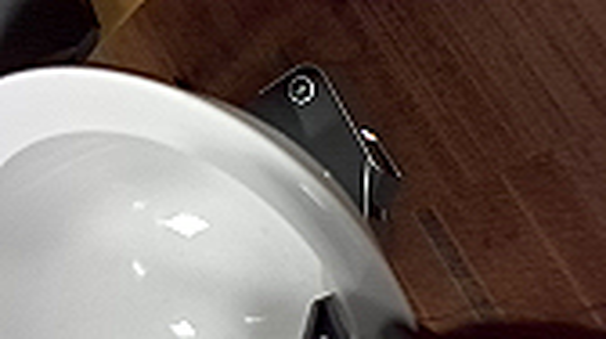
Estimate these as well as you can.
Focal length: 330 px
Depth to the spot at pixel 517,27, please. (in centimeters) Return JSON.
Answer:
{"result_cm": 75.3}
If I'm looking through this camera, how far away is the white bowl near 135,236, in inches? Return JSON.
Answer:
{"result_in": 6.9}
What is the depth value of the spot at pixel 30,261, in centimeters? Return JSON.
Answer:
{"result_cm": 16.5}
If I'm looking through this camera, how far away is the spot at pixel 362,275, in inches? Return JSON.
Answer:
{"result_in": 4.6}
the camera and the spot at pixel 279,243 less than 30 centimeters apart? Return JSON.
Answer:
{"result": true}
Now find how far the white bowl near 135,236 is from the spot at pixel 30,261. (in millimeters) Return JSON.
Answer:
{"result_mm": 50}
